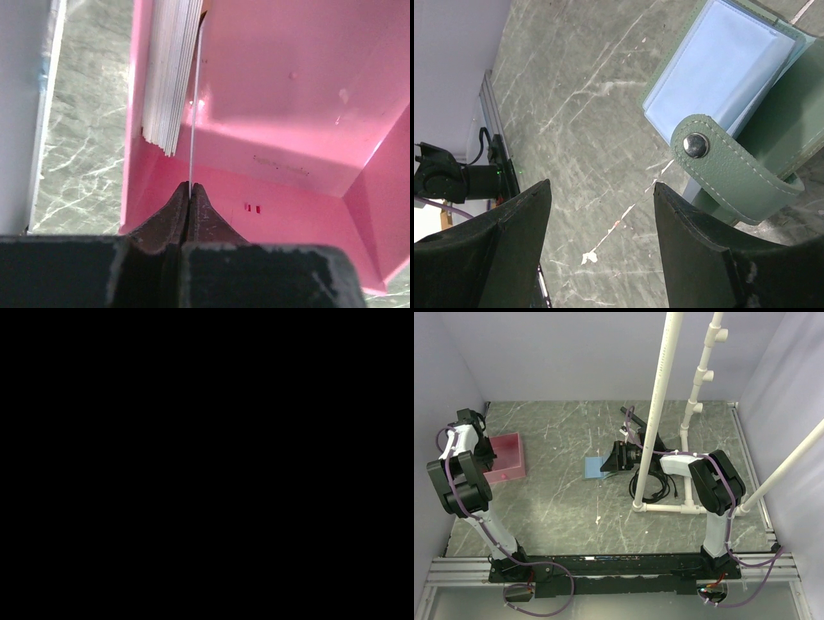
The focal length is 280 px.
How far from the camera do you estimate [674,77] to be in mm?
206

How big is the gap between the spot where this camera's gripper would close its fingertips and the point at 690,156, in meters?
0.058

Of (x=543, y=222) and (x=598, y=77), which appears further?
(x=598, y=77)

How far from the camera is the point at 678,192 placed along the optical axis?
21.1 centimetres

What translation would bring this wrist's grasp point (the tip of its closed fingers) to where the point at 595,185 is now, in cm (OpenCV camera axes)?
(-1.5, 1.6, 14.6)

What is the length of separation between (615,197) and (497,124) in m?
0.404

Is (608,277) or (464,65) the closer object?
(608,277)

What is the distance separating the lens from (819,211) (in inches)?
5.63

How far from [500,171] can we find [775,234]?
46.0 cm

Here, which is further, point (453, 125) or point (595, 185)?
point (453, 125)

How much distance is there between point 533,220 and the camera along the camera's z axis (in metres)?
0.115

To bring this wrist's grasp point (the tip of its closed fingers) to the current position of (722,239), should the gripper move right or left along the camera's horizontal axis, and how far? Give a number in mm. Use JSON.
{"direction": "right", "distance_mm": 37}

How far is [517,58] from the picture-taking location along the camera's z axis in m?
0.500

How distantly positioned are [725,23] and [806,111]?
0.090 metres

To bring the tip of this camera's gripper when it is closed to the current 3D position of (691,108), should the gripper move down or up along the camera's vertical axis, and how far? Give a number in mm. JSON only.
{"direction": "up", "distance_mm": 49}

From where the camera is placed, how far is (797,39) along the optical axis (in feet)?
0.486

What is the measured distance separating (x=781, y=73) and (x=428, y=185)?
1.556ft

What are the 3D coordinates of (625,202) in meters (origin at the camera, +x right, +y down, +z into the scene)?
(0.005, 0.044, 0.258)

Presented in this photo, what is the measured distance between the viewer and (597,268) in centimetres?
28.9

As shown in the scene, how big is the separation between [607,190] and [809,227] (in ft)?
0.568

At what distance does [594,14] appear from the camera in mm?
308

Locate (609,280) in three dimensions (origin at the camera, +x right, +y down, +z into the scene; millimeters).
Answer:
(-10, 123, 272)

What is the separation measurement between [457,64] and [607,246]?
0.566m

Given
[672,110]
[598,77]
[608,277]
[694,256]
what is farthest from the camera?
[598,77]

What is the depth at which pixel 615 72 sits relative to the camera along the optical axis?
0.276 metres

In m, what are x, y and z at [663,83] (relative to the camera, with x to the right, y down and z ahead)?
(0.034, -0.054, 0.214)

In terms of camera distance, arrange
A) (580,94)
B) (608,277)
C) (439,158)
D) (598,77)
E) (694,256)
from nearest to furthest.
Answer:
1. (694,256)
2. (608,277)
3. (598,77)
4. (580,94)
5. (439,158)
